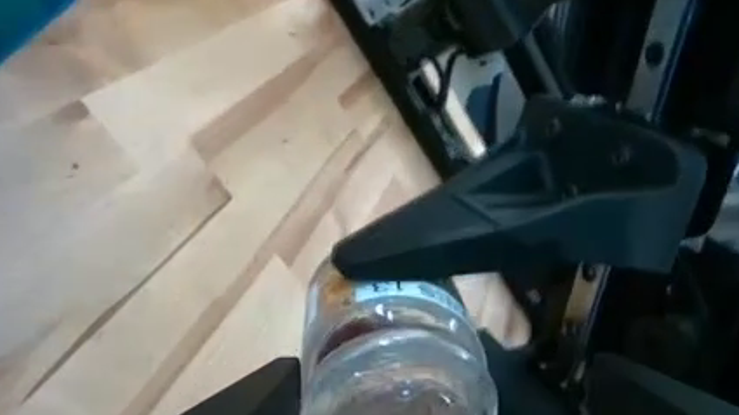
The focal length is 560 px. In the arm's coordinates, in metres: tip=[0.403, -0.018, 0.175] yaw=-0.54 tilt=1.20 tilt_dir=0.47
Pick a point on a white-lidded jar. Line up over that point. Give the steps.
White-lidded jar: pixel (399, 414)
Going straight down, the gripper lands at: (449, 377)
Offset right in the picture ≈ -0.007 m
Offset up in the picture ≈ -0.008 m
Picture right, in the arm's axes = (cos(yaw), sin(yaw)) = (cos(-0.54), sin(-0.54)) = (0.858, -0.514)
Picture up, in the arm's axes = (-sin(yaw), cos(yaw)) = (0.514, 0.858)
Move = offset right × picture right + offset up × picture up = -0.007 × (0.858, -0.514) + (-0.008) × (0.514, 0.858) = (-0.010, -0.003) m
New position = tip + move = (0.403, -0.018) + (-0.010, -0.003) = (0.393, -0.021) m
Distance to move = √((-0.010)² + (-0.003)²) = 0.010 m
Lined up before moving (within 0.02 m)? 0.010 < 0.02, so yes
